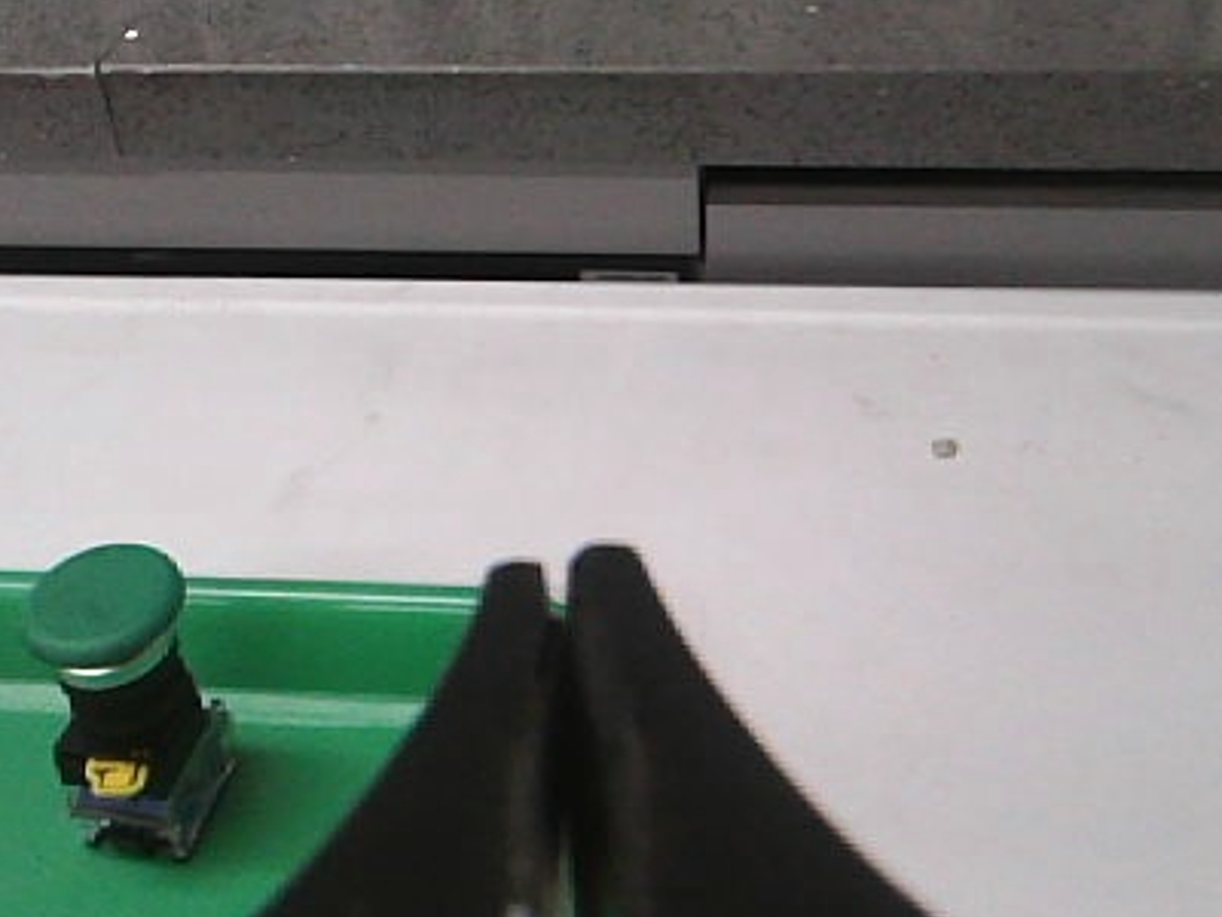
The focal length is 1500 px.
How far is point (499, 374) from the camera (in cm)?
55.2
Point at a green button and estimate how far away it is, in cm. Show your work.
Position in the image: (108, 600)
Opposite edges: (29, 606), (181, 606)
Apparent size = 181 - 29 = 152 px
Real size: about 3.6 cm
Depth = focal length * real size / apparent size = 1500 * 3.6 / 152 = 35.5 cm
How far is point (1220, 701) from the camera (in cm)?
41.4
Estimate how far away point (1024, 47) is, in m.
0.530
